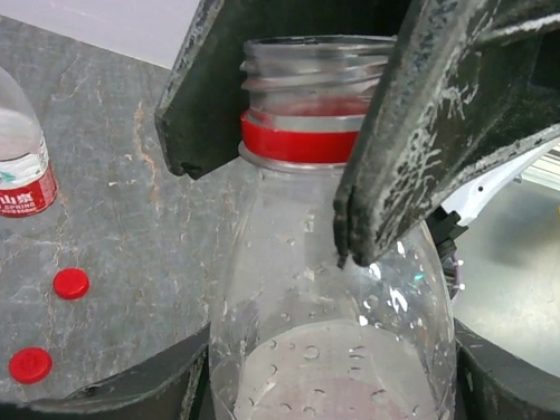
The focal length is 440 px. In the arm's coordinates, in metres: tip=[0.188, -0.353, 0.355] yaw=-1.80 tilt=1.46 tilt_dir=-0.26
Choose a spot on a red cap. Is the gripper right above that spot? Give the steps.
Red cap: pixel (32, 362)
Going straight down, the gripper lands at: (336, 306)
Gap right in the picture: about -0.192 m
Gap up in the picture: about 0.067 m, ignoring height (the point only appears below the landing spot because of the viewpoint)
Picture right, in the arm's axes = (cos(yaw), sin(yaw)) = (cos(-1.80), sin(-1.80)) = (-0.227, -0.974)
Picture up, in the arm's axes = (-sin(yaw), cos(yaw)) = (0.974, -0.227)
Move = gap right * picture right + gap up * picture up = -0.192 * (-0.227, -0.974) + 0.067 * (0.974, -0.227) = (0.109, 0.172) m
Target = tip + move = (0.188, -0.353) + (0.109, 0.172) = (0.297, -0.181) m
Length of the move = sqrt(0.109^2 + 0.172^2) = 0.204 m
Lined up (within 0.02 m)? 0.204 >= 0.02, so no
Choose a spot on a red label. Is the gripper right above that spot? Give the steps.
Red label: pixel (27, 200)
Going straight down, the gripper lands at: (336, 306)
Gap right in the picture: about -0.226 m
Gap up in the picture: about 0.200 m
Picture right, in the arm's axes = (cos(yaw), sin(yaw)) = (cos(-1.80), sin(-1.80)) = (-0.227, -0.974)
Picture up, in the arm's axes = (-sin(yaw), cos(yaw)) = (0.974, -0.227)
Move = gap right * picture right + gap up * picture up = -0.226 * (-0.227, -0.974) + 0.200 * (0.974, -0.227) = (0.246, 0.175) m
Target = tip + move = (0.188, -0.353) + (0.246, 0.175) = (0.434, -0.178) m
Length of the move = sqrt(0.246^2 + 0.175^2) = 0.302 m
Lined up (within 0.02 m)? 0.302 >= 0.02, so no
